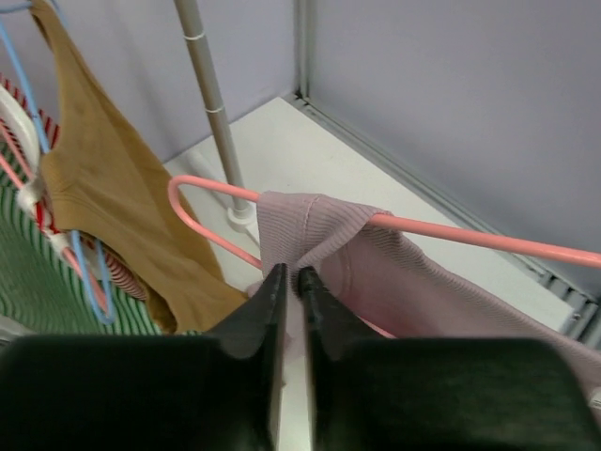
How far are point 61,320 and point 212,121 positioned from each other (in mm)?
270

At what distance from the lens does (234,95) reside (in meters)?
0.754

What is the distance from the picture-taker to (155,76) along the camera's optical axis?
0.605 m

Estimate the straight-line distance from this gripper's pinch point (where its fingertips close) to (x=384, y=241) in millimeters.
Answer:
38

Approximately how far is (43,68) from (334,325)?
58.2cm

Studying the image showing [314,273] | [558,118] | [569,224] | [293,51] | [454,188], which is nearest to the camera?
[314,273]

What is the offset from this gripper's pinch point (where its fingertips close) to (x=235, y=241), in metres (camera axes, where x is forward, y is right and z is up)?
(0.485, -0.113, -0.003)

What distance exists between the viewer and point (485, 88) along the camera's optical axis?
0.554m

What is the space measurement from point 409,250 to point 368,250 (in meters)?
0.018

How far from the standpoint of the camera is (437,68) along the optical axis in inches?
23.28

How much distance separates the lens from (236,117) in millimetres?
798

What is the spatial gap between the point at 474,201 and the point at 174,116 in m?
0.588

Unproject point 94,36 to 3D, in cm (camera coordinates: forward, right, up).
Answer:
(50.2, -28.8, 26.8)

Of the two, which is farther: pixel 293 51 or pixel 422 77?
pixel 293 51

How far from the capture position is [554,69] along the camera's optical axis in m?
0.472

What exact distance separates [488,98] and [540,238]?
26.4 centimetres

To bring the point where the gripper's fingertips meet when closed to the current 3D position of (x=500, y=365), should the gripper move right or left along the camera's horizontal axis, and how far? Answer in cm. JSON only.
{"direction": "right", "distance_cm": 2.0}

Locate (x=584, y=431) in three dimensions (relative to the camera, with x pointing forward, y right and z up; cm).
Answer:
(2.9, 2.3, -1.6)

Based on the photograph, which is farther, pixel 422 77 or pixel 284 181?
pixel 284 181

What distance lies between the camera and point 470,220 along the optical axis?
0.678 m

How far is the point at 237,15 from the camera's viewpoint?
64.2 centimetres

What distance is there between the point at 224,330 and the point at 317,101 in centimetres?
84.5

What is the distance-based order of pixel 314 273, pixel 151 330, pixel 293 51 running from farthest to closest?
pixel 293 51
pixel 151 330
pixel 314 273

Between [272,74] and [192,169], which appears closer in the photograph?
[192,169]

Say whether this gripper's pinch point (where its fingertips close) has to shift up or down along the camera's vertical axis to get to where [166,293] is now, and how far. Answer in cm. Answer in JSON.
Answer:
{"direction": "down", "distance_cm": 4.1}

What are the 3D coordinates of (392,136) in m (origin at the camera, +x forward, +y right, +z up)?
(0.756, 0.188, 0.191)

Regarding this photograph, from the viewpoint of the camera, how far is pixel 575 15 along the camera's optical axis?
0.425 m
